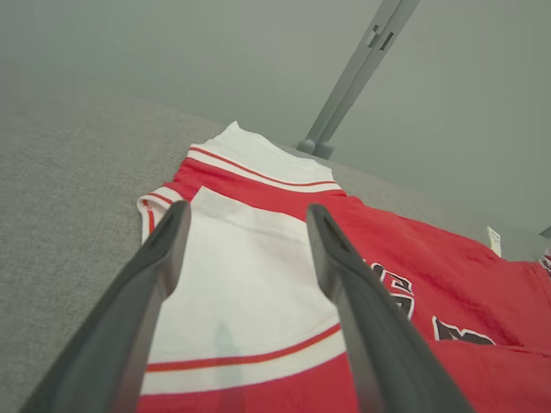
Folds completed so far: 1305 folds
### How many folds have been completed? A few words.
1305 folds completed

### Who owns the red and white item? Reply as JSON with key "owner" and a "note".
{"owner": null, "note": "The photo can't show who owns it."}

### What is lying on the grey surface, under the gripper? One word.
Garment

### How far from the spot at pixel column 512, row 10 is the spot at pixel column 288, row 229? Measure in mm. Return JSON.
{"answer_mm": 672}

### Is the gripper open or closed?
The gripper is open.

